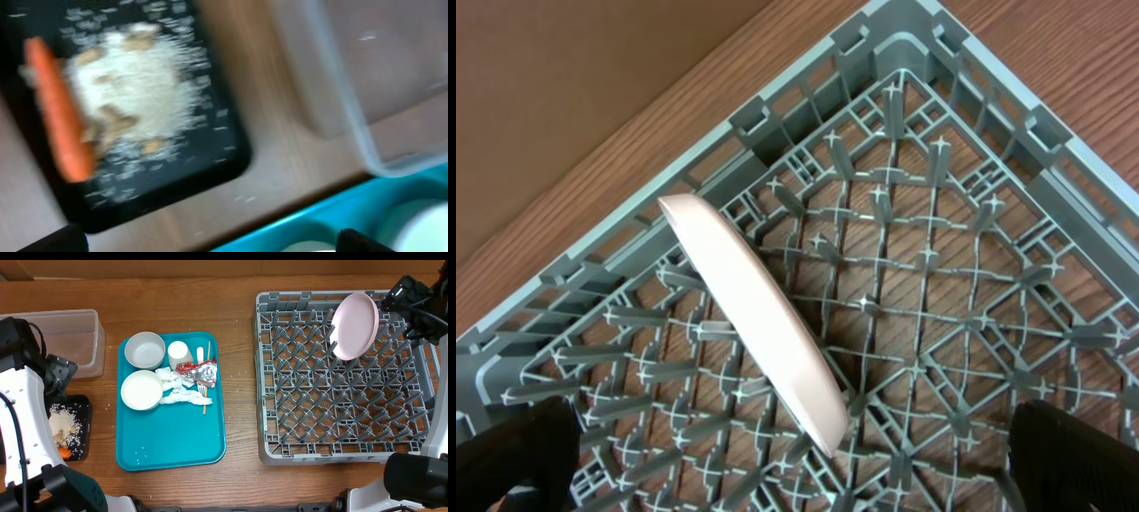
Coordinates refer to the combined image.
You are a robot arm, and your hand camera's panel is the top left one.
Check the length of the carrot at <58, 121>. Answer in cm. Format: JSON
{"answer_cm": 13.7}
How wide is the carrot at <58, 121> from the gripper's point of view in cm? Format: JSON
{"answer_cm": 3.0}
